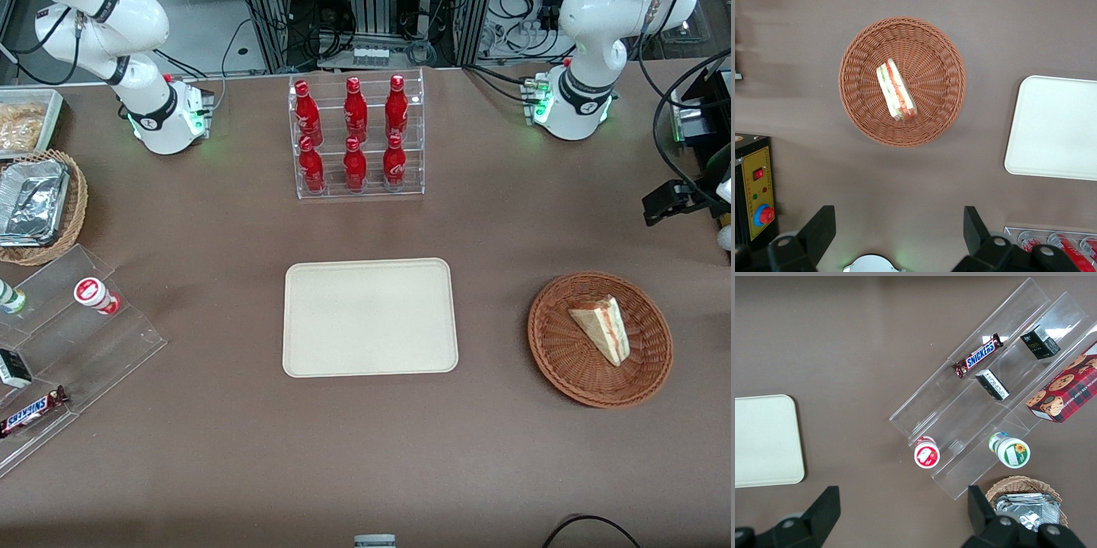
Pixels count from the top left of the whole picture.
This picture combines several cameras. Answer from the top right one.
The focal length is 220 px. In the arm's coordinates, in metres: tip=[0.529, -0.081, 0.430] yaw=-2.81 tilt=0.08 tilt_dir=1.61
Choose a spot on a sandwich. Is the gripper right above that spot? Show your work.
Sandwich: at (896, 91)
Spot straight below the gripper: (915, 120)
Error right in the image ≈ -0.038 m
Error up in the image ≈ 0.075 m
Image right, in the arm's axes = (cos(yaw), sin(yaw)) = (cos(-2.81), sin(-2.81)) = (-0.946, -0.326)
Image up, in the arm's axes = (-sin(yaw), cos(yaw)) = (0.326, -0.946)
Move = error right · image right + error up · image up = -0.038 · (-0.946, -0.326) + 0.075 · (0.326, -0.946) = (0.060, -0.059) m
Goal = tip + move = (0.529, -0.081) + (0.060, -0.059) = (0.589, -0.140) m
Length of the move = √(0.060² + (-0.059)²) = 0.084 m
Lined up (within 0.02 m)? 0.084 ≥ 0.02, so no
